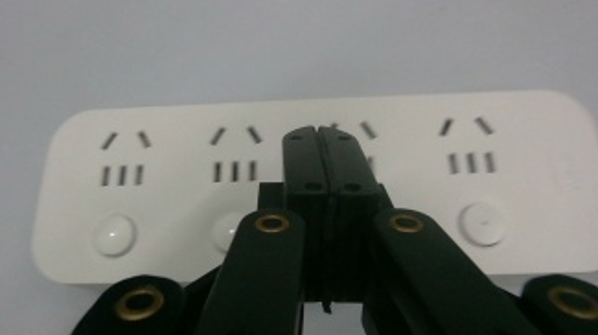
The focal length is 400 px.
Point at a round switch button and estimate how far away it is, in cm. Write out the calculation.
Location: (483, 219)
Edge pixels: (460, 224), (505, 224)
Apparent size = 505 - 460 = 45 px
True size ~ 1.5 cm
Distance = focal length * true size / apparent size = 400 * 1.5 / 45 = 13.3 cm
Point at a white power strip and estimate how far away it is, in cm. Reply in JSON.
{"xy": [488, 161], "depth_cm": 14.2}
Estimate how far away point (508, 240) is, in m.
0.132
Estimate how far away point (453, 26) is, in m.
0.197
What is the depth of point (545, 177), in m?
0.138
